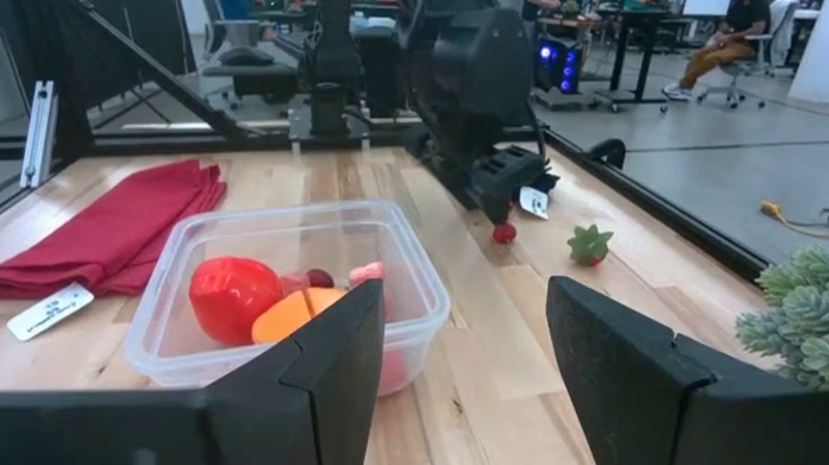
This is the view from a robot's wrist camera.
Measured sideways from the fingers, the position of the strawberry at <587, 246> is 14.0 cm to the right.
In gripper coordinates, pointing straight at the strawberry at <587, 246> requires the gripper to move down.
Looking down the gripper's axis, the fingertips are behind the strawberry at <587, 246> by 28.6 cm.
